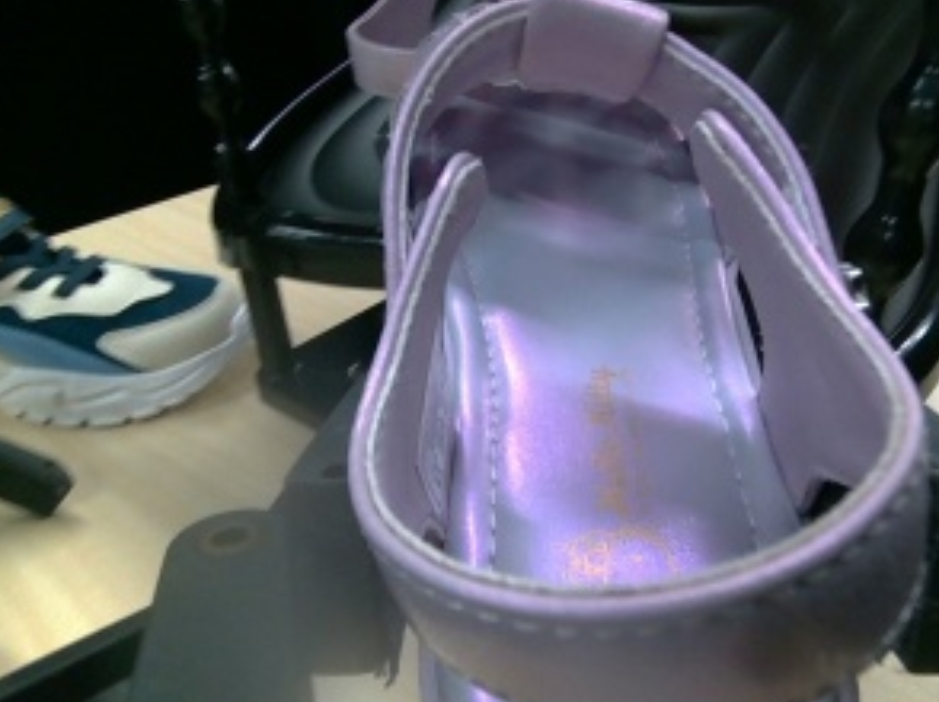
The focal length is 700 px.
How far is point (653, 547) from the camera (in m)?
0.09
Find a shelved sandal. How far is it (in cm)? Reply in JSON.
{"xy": [640, 496], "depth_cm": 9.4}
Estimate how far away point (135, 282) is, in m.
0.33
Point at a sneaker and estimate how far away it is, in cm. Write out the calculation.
Pixel: (81, 339)
Opposite edges: (10, 408), (70, 250)
Span in the image = √((70 - 10)² + (408 - 250)²) = 169 px
True span ≈ 7.9 cm
Distance = focal length · true span / span in the image = 700 · 7.9 / 169 = 32.7 cm
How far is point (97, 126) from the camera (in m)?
0.90
